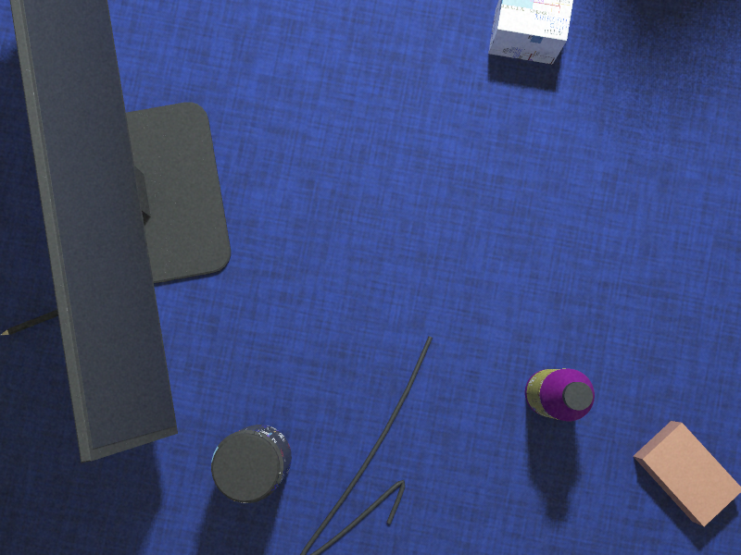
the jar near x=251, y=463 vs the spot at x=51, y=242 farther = The jar near x=251, y=463.
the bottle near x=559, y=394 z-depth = 1.11 m.
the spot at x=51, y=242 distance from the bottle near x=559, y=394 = 0.57 m.
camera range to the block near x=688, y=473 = 1.21 m.
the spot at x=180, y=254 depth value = 1.27 m.
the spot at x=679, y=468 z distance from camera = 1.21 m.
